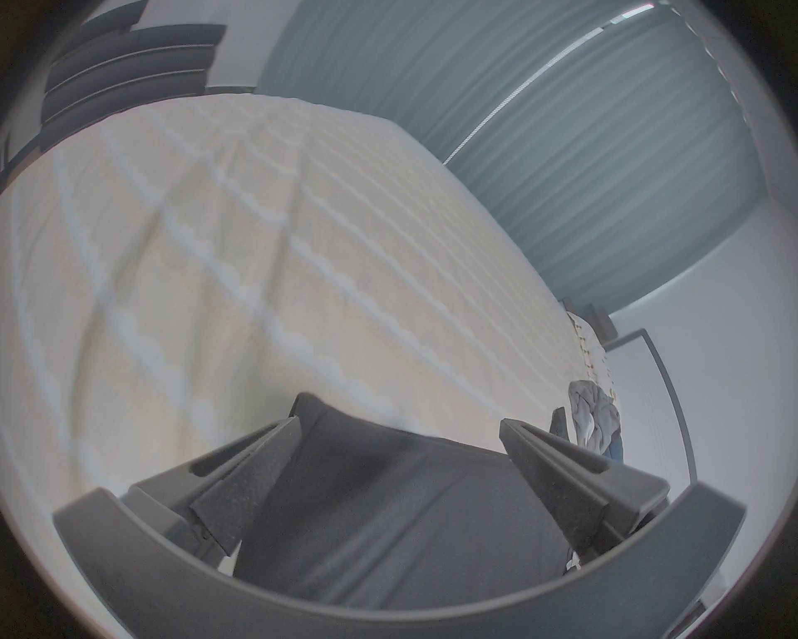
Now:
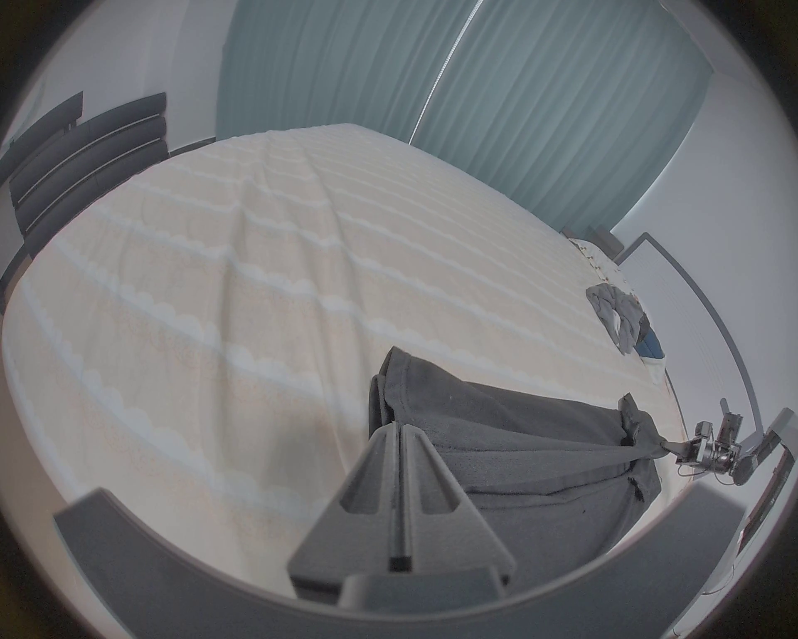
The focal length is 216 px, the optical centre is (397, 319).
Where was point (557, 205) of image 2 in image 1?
[567, 274]
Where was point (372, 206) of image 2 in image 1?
[352, 235]
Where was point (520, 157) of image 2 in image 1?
[549, 216]
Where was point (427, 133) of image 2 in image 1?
[465, 160]
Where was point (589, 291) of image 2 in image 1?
[572, 386]
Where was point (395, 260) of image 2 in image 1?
[342, 340]
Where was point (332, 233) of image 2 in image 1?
[263, 275]
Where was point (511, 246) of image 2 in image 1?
[510, 324]
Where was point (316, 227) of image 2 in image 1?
[247, 257]
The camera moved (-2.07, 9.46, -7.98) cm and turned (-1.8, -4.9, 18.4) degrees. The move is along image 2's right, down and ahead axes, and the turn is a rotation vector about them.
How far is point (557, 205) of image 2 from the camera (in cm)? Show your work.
In image 1: (567, 274)
Lens distortion: too large to triangulate
Estimated depth ≈ 124.7 cm
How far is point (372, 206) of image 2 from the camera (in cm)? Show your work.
In image 1: (352, 235)
Lens distortion: too large to triangulate
Estimated depth ≈ 32.1 cm
